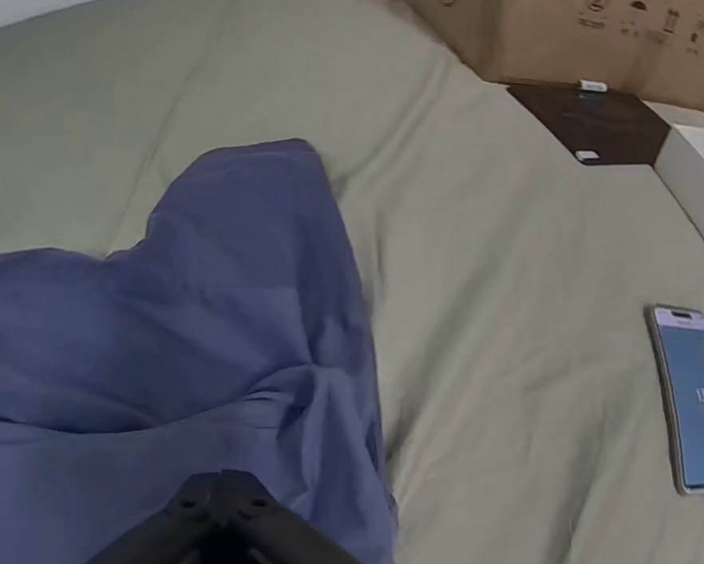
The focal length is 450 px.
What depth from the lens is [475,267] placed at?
361mm

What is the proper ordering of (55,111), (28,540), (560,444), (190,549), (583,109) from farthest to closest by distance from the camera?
(583,109), (55,111), (560,444), (28,540), (190,549)

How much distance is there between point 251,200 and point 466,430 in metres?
0.226

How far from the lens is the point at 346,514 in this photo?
205 millimetres

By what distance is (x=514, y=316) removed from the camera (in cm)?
33.7

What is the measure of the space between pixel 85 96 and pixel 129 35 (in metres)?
0.213

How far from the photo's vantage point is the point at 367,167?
1.384ft

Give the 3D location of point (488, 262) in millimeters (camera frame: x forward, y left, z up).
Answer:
(366, -112, 16)

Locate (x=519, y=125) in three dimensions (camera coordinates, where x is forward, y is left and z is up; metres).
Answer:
(0.502, -0.204, 0.178)

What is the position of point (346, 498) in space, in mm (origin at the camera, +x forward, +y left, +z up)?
(209, -2, -106)

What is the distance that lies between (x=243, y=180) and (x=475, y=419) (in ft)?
0.816

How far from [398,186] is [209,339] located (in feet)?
0.747

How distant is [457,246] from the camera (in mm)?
373

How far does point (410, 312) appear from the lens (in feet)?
1.077

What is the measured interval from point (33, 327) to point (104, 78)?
0.439 meters

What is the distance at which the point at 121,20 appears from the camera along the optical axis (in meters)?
0.677

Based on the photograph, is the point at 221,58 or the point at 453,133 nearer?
the point at 453,133

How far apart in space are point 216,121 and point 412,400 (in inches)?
13.81

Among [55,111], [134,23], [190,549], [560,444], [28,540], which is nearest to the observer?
[190,549]

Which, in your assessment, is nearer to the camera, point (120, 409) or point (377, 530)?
point (377, 530)

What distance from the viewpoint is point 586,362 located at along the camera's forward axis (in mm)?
319

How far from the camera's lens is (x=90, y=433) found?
0.222m

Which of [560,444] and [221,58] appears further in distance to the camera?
[221,58]
